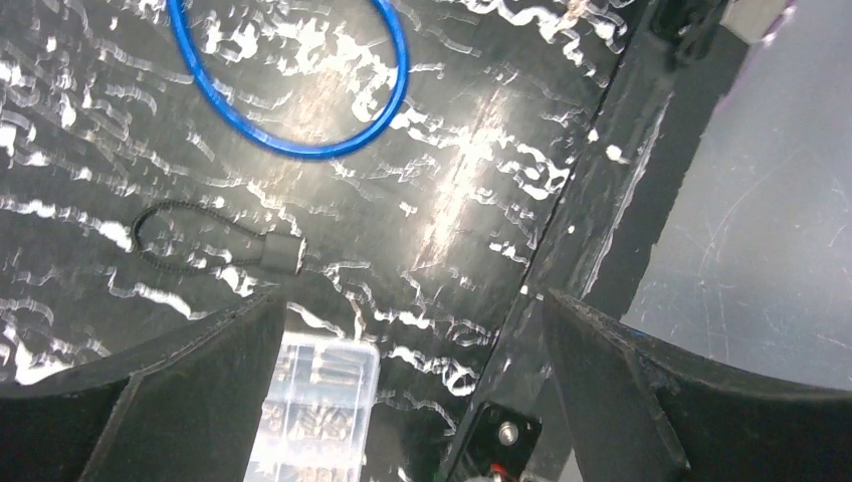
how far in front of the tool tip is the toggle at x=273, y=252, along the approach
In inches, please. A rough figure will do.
6 inches
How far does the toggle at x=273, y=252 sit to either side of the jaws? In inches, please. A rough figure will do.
Left by 5 inches
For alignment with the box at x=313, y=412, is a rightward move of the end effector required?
No
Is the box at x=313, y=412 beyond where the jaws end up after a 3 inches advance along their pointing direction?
No
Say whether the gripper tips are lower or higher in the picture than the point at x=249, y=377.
Higher
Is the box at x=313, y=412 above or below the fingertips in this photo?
Below
